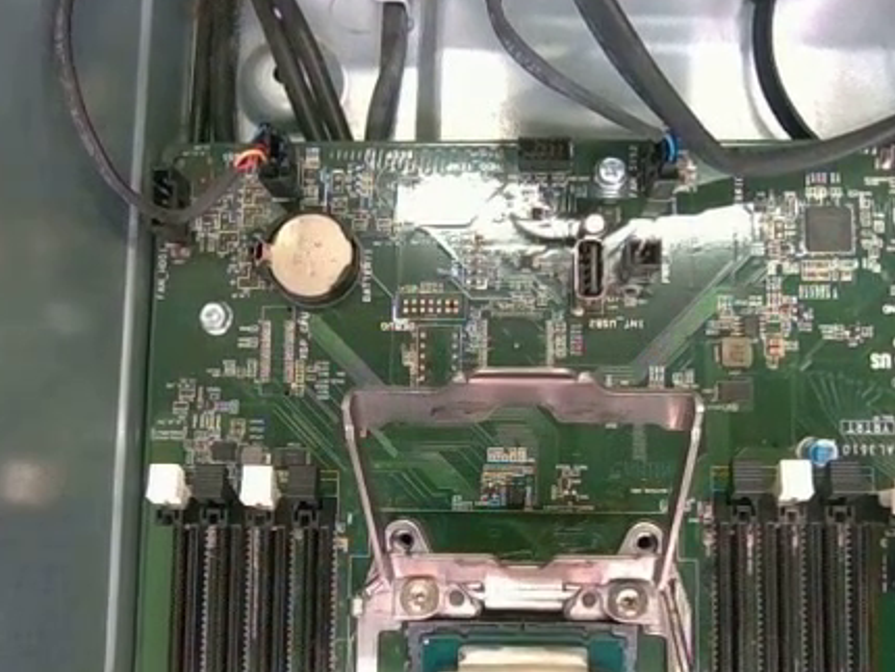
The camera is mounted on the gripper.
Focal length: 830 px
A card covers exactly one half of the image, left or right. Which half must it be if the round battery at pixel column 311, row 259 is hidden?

Left

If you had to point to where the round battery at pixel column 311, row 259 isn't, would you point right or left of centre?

Right

